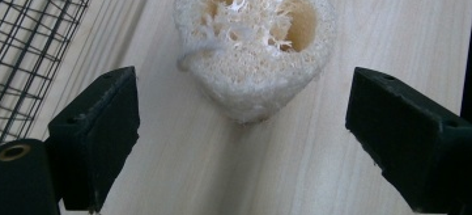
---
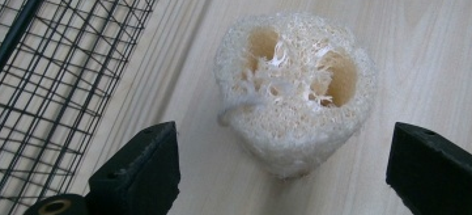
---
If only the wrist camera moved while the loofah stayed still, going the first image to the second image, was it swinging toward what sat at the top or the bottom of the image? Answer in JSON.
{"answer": "the top"}
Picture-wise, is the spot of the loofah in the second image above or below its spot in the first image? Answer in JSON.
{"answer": "below"}
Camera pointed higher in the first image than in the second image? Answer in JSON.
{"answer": "no"}
